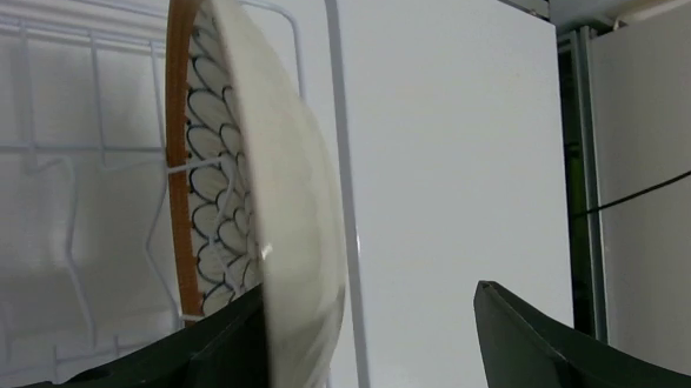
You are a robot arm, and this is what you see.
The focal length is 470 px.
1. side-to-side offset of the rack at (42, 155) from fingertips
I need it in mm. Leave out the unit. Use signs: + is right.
-183
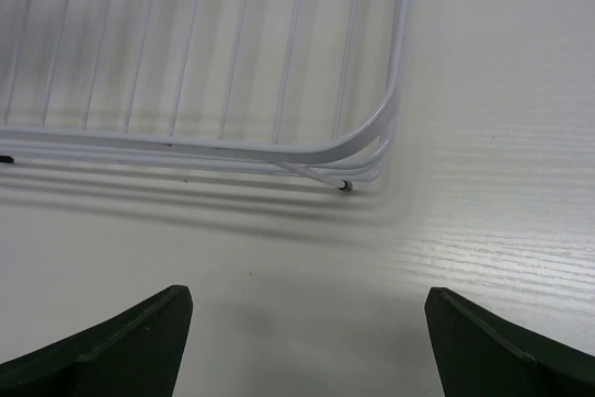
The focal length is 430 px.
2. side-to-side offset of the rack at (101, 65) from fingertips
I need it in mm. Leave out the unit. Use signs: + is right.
-132
